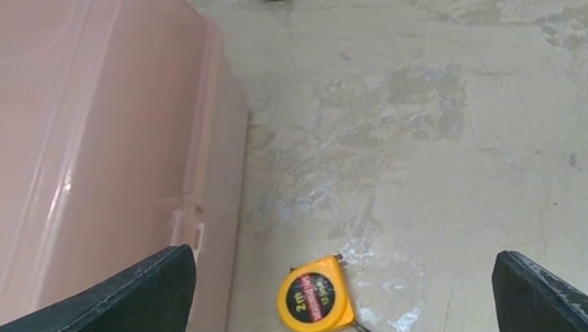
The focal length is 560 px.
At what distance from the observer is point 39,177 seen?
0.324m

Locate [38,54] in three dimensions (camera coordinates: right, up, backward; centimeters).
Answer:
(-15.5, 6.9, -36.7)

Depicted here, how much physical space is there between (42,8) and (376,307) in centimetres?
31.8

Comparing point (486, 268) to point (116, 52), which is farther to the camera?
point (486, 268)

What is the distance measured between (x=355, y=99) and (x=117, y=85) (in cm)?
24.1

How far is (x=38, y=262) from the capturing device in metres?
0.301

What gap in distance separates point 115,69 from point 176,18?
8.5cm

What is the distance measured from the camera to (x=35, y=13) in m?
0.385

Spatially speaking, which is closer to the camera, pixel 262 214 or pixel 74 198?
pixel 74 198

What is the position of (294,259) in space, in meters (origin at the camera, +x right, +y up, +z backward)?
(0.002, -0.080, -0.483)

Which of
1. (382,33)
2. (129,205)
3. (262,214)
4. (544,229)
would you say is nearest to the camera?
(129,205)

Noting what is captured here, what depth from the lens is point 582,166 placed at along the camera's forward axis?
0.440 m

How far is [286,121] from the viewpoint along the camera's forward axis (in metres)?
0.549

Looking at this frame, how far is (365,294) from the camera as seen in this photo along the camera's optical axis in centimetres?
45.1

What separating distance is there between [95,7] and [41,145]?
10.1cm

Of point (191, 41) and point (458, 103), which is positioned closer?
point (191, 41)

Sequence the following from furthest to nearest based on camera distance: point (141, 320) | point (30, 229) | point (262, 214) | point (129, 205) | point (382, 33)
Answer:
point (382, 33)
point (262, 214)
point (129, 205)
point (30, 229)
point (141, 320)

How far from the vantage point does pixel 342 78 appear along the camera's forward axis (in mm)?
552

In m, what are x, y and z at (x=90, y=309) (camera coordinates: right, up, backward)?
(-0.035, -0.025, -0.103)

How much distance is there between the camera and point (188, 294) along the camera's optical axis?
0.149 meters

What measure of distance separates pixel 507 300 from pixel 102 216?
0.259 m

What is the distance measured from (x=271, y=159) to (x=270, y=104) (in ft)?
0.201

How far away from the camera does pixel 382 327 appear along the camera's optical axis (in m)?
0.436
